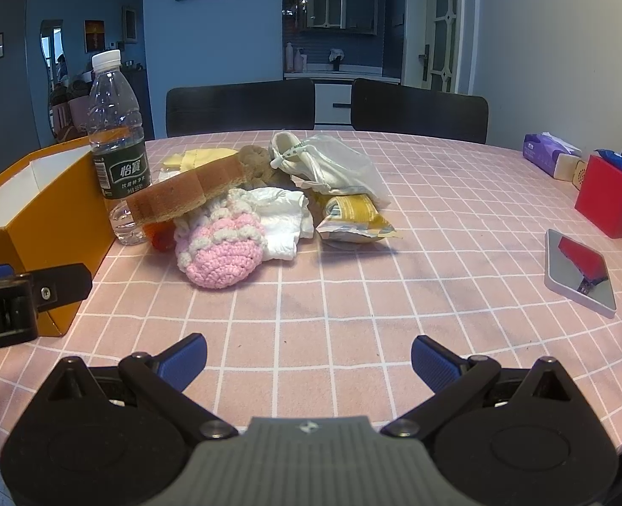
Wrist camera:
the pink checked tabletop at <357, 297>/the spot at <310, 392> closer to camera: The spot at <310, 392>
